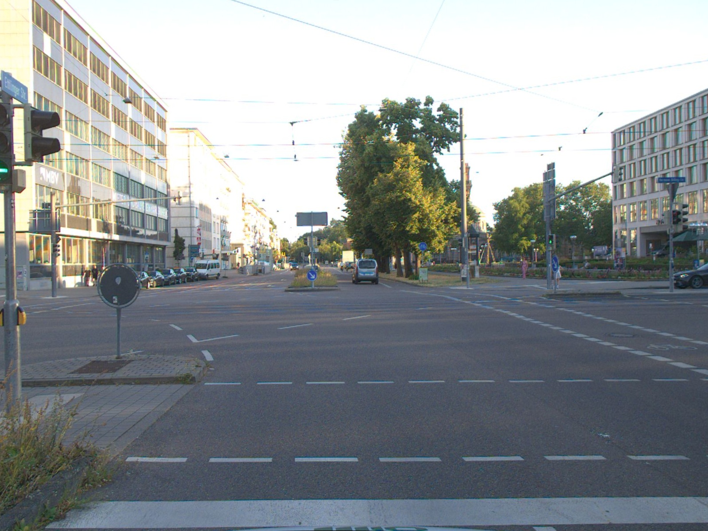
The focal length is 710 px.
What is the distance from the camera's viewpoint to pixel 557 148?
26494 millimetres

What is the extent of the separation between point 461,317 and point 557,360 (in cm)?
792

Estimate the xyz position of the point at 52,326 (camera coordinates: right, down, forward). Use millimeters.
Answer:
(-8107, 1559, 19006)

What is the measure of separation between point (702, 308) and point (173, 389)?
677 inches

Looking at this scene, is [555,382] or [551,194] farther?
[551,194]

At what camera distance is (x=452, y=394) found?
29.0 feet

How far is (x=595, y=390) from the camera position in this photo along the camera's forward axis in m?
9.26

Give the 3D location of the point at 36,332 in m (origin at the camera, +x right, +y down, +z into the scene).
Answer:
(-7.94, 1.59, 17.67)

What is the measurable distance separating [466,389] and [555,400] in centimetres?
116

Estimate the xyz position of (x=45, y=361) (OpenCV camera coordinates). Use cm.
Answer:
(-535, 159, 1225)

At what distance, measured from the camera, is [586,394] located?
29.3 feet

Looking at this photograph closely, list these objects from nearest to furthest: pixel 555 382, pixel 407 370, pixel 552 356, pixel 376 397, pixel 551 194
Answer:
pixel 376 397
pixel 555 382
pixel 407 370
pixel 552 356
pixel 551 194

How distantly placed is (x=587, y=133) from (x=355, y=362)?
1514cm

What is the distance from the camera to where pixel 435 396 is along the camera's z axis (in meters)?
8.69

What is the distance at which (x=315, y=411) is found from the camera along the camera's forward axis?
7776 millimetres

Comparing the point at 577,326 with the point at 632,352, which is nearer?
the point at 632,352

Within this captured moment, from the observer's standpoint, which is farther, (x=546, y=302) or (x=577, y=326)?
(x=546, y=302)

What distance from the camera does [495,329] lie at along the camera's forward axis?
16710mm

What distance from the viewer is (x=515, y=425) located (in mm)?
7129

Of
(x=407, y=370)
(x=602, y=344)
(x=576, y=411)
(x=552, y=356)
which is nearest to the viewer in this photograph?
(x=576, y=411)

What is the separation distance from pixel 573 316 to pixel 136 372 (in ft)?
42.1

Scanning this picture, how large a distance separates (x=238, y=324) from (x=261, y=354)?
18.8ft

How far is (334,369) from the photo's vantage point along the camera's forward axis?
36.1 ft
